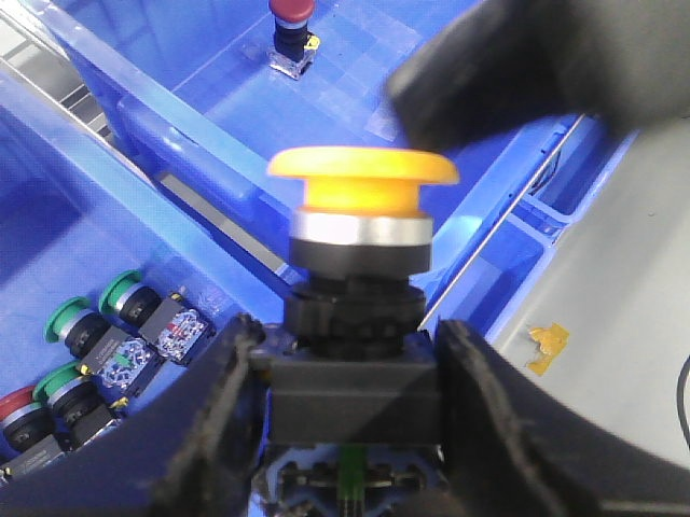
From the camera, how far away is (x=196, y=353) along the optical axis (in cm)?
38.5

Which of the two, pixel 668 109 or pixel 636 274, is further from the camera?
pixel 636 274

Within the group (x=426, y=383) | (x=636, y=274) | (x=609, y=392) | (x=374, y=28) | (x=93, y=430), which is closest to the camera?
(x=426, y=383)

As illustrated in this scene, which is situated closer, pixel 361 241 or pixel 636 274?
pixel 361 241

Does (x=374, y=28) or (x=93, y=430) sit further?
(x=374, y=28)

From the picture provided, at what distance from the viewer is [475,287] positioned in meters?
1.040

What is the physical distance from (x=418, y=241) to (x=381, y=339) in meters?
0.021

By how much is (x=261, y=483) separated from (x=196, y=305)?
0.286 meters

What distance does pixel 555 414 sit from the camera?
0.078 metres

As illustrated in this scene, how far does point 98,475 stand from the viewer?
0.203 feet

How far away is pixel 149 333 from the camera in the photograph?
370 mm

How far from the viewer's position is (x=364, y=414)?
0.095 metres

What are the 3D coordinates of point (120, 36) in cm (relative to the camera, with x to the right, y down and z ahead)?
(-17.4, -15.3, 41.2)

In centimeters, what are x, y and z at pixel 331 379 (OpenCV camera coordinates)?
(-0.3, 2.6, 9.6)

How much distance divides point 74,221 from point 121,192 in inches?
7.83

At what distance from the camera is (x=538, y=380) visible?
1199mm

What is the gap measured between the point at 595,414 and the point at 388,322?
1246mm

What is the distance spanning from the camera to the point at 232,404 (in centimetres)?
8.9

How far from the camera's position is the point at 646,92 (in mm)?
70

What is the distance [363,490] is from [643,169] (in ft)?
5.143

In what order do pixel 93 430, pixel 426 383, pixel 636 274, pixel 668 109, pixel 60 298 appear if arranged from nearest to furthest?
pixel 668 109 < pixel 426 383 < pixel 93 430 < pixel 60 298 < pixel 636 274

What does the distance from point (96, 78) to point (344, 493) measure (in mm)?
340

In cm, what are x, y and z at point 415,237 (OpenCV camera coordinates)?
(1.4, 0.1, 10.4)
